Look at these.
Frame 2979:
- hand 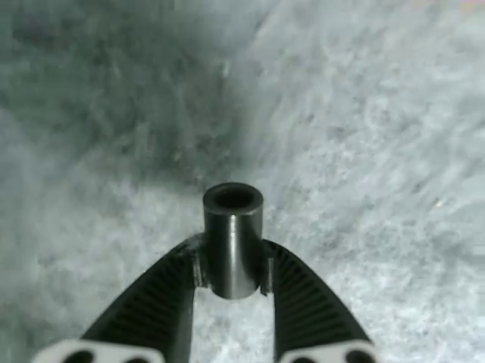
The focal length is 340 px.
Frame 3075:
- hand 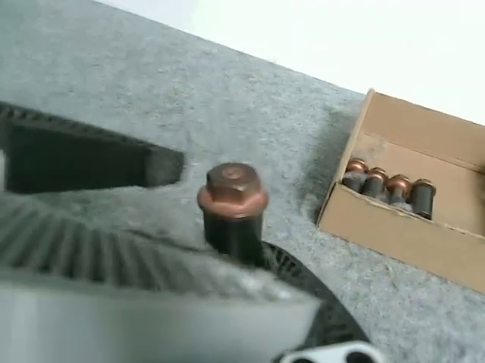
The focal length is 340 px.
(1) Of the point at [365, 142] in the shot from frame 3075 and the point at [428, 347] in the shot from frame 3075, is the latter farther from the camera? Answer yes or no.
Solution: no
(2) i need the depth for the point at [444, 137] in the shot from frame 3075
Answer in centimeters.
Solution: 33.1
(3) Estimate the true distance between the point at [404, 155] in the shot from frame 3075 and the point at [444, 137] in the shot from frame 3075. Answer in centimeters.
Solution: 3.9
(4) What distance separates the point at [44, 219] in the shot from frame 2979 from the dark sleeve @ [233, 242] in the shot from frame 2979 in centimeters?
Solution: 9.4
